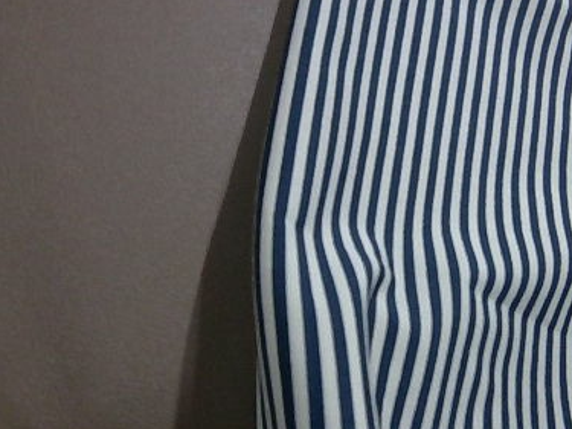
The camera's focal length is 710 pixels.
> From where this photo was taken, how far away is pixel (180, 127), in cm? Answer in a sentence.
That's 17.9 centimeters.
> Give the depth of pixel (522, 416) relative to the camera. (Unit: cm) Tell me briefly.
About 19.6 centimeters.
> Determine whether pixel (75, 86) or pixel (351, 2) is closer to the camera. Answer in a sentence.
Pixel (75, 86) sits closer.
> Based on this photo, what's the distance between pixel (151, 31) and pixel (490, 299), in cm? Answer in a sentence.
My estimate is 11.6 centimeters.
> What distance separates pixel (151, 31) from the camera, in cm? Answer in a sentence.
I'd say 18.2 centimeters.
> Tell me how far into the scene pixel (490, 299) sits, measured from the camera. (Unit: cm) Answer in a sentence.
Pixel (490, 299) sits about 19.8 centimeters away.
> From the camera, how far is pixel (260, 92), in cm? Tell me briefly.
Roughly 19.0 centimeters.
